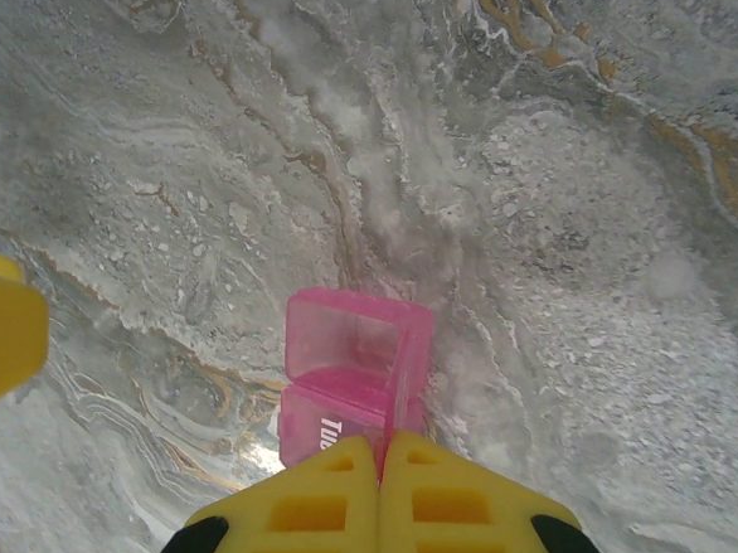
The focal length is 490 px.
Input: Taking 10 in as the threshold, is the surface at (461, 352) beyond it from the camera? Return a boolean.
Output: false
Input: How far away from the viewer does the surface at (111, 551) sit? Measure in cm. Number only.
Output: 20.5
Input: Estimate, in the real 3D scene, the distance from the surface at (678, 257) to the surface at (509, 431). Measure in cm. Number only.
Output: 7.0
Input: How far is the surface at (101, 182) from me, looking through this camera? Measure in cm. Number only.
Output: 19.3
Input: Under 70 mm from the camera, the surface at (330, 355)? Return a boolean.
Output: false
